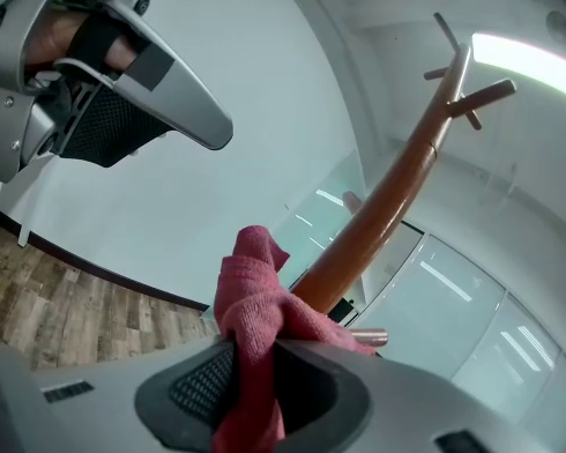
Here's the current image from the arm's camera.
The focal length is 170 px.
Query: Find the depth of the spot at pixel (269, 119). Use a full sentence.
Result: The distance from the camera to the spot at pixel (269, 119) is 107.5cm.
Query: Where along the depth axis is the spot at pixel (288, 305), counting from the camera? Use a full sentence.
Result: Looking through the camera, the spot at pixel (288, 305) is about 9.4cm away.
Query: What depth would a depth sensor at the camera report for the spot at pixel (335, 201)? Use a full sentence.
Result: The range from the camera to the spot at pixel (335, 201) is 179.9cm.
Query: How far does the spot at pixel (304, 188) lie from the point of view of this shot? Use a full sentence.
Result: In this image, the depth of the spot at pixel (304, 188) is roughly 149.2cm.
Query: In terms of distance from the camera, does the spot at pixel (265, 151) exceed the spot at pixel (154, 183)?
Result: Yep
Query: Estimate the camera's range to the spot at pixel (259, 147). Use a full sentence.
Result: The spot at pixel (259, 147) is at a depth of 111.9cm.
Query: Tell me how far it is between the spot at pixel (335, 201) and the spot at pixel (259, 147). Use a full sentence.
Result: As the crow flies, the spot at pixel (335, 201) to the spot at pixel (259, 147) is 100.6cm.
